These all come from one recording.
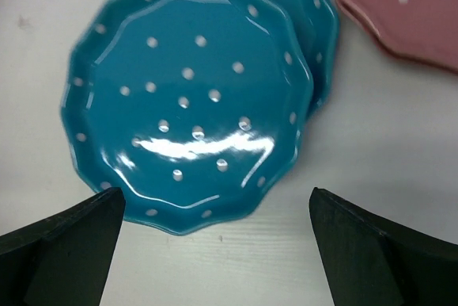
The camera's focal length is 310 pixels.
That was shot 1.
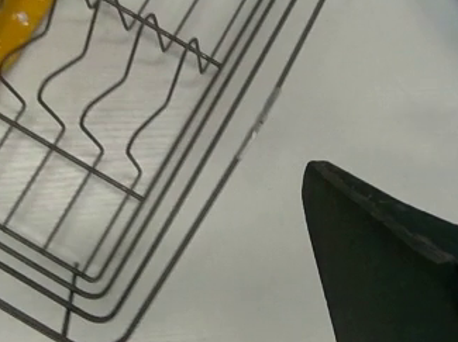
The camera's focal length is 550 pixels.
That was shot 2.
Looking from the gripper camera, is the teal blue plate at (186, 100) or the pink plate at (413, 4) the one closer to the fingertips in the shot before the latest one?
the teal blue plate
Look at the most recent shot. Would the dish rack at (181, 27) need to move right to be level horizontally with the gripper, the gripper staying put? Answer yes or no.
no
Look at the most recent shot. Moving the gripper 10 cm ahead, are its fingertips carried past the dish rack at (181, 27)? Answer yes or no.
no
